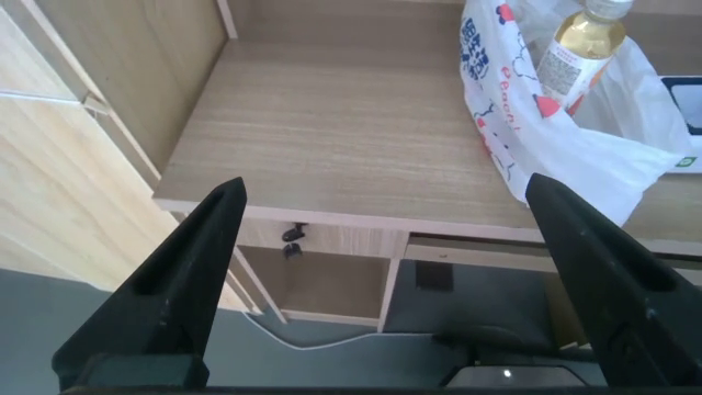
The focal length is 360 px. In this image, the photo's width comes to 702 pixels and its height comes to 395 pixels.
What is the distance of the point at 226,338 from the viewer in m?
0.999

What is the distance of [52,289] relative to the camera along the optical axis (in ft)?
3.612

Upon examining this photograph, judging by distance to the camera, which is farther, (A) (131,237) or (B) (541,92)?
(A) (131,237)

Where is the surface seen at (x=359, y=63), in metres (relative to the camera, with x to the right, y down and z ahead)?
(0.011, -0.216, 0.551)

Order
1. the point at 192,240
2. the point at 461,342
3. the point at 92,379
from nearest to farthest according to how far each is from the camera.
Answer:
the point at 92,379 < the point at 192,240 < the point at 461,342

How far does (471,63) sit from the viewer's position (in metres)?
0.459

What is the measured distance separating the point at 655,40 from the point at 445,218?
540mm

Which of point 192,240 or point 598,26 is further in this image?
point 598,26

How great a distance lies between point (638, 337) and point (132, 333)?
107 mm

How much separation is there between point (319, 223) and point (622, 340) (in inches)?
13.66

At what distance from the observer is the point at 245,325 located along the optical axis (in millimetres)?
1018

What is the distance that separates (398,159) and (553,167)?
168 mm

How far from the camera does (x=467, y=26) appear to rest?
46.5cm

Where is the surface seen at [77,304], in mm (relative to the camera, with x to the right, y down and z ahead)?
(-821, 298, 1075)

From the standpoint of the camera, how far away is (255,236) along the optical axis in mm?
490

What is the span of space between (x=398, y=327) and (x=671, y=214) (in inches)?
28.30

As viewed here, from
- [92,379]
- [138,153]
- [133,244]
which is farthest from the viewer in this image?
[133,244]

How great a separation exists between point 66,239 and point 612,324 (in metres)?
0.844

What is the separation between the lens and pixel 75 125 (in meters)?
0.380

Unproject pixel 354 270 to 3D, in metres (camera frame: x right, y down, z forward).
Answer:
(0.008, 0.177, 0.973)

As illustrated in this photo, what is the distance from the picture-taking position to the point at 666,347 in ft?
0.236

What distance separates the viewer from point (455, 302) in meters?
1.053

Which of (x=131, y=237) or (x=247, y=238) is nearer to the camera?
(x=247, y=238)
